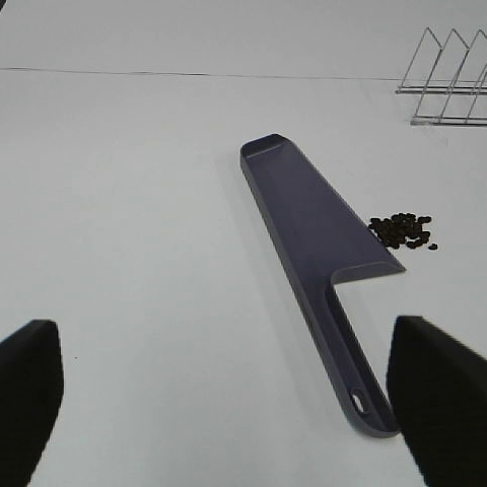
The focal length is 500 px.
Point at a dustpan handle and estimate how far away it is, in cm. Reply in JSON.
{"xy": [352, 381], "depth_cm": 38.0}
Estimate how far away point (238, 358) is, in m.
0.391
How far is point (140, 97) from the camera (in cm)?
61.0
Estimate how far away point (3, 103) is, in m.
0.583
